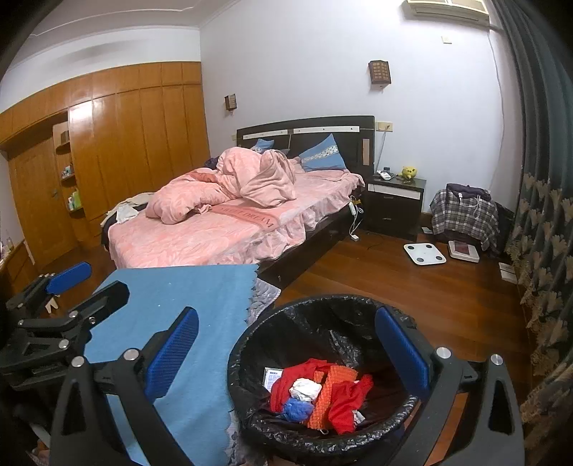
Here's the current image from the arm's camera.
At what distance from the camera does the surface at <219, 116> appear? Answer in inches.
117.3 inches
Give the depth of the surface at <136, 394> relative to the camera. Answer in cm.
4.8 centimetres
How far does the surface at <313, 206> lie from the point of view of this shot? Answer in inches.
54.6 inches
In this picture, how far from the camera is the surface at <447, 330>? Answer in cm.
84.7 centimetres
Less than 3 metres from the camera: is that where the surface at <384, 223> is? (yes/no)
yes
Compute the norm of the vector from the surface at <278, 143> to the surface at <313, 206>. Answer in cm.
147.3 centimetres
